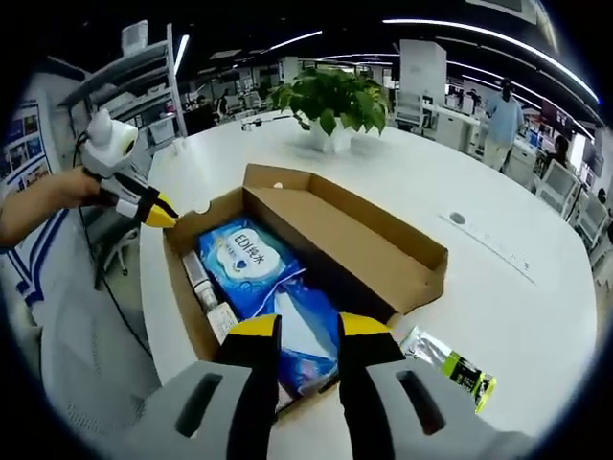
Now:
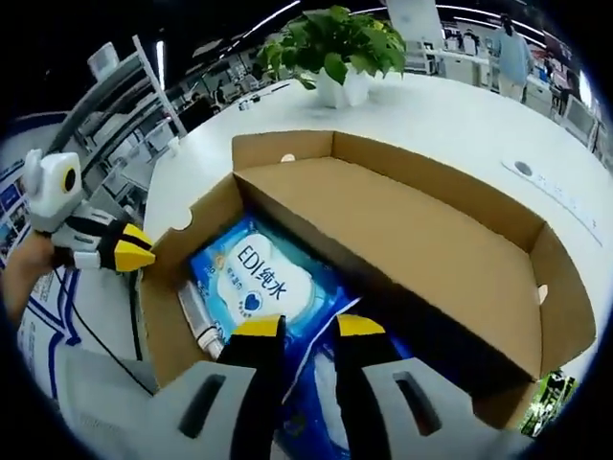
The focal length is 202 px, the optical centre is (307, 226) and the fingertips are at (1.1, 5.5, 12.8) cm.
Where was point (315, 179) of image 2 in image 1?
[293, 203]
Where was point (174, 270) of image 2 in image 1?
[186, 240]
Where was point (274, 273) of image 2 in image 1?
[258, 250]
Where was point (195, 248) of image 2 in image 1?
[203, 230]
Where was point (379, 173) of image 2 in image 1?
[335, 207]
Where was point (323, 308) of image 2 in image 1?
[284, 270]
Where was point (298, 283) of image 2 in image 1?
[272, 256]
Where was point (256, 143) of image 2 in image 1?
[262, 171]
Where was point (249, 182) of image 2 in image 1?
[255, 195]
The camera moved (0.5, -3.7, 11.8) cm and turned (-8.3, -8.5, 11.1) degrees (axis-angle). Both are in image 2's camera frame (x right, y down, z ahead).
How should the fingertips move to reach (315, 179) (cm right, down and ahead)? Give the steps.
Match in image 1: (293, 203)
Lens distortion: small
With the camera's turn undone = (293, 203) rotated by (8.3, 8.5, -11.1) degrees = (316, 173)
Shift in y = 173 - 179 = -6 px, too small to triangulate
Depth by eye ≈ 19.0 cm
Right of the camera = (x - centre x) · depth / focal length = (315 - 307) · 19.0 / 202 = 0.8 cm
Down from the camera = (y - centre y) · depth / focal length = (179 - 226) · 19.0 / 202 = -4.4 cm
From the fingertips = (right, down, depth) - fingertips = (0.8, -4.4, 19.0) - (1.1, 5.5, 12.8) = (-0.3, -9.9, 6.2) cm
Between the fingers? no
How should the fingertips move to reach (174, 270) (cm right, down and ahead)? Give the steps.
Match in image 1: (186, 240)
Lens distortion: too large to triangulate
Depth by eye ≈ 19.5 cm
Right of the camera ≈ -15.5 cm
Down from the camera ≈ 5.1 cm
From the fingertips = (right, down, depth) - fingertips = (-15.5, 5.1, 19.5) - (1.1, 5.5, 12.8) = (-16.6, -0.4, 6.7) cm
Between the fingers? no
